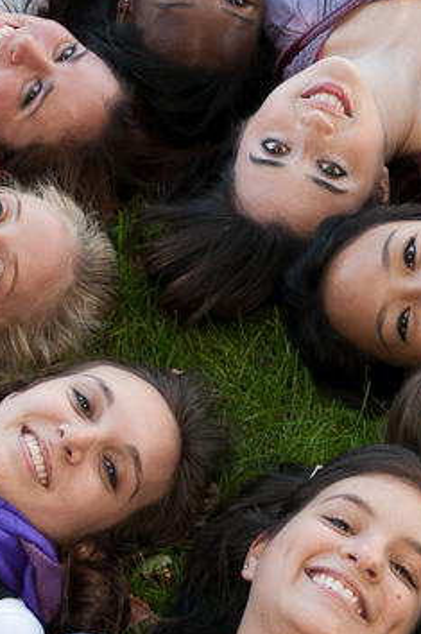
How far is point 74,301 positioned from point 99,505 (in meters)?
1.13

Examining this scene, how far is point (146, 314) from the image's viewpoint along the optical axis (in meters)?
5.30

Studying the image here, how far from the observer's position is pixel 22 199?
4891 millimetres

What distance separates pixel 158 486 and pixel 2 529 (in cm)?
56

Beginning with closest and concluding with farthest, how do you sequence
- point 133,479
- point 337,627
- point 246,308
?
point 337,627 < point 133,479 < point 246,308

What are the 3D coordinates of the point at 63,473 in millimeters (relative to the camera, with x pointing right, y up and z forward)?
(-476, -509, 4090)

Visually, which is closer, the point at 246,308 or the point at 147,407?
the point at 147,407

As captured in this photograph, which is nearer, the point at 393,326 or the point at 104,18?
the point at 393,326

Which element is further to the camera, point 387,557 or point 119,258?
point 119,258

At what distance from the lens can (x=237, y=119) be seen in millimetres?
5526

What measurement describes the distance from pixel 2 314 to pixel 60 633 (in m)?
1.29

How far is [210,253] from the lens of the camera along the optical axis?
5.00 metres

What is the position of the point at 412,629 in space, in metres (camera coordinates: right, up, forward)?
(0.59, -0.91, 3.62)

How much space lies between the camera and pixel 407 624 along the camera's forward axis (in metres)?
3.54

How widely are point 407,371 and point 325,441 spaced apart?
1.34 ft

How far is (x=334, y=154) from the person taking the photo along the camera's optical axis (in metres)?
4.98

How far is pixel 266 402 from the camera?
4.99 metres

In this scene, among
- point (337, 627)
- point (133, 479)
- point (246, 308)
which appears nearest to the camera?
point (337, 627)

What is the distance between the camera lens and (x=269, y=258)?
5.01 metres

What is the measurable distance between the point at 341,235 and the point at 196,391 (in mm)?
804

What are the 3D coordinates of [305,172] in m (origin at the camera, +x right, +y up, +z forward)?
(0.37, 0.57, 4.99)

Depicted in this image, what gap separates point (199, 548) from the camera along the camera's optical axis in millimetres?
4290

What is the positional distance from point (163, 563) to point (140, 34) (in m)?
2.35
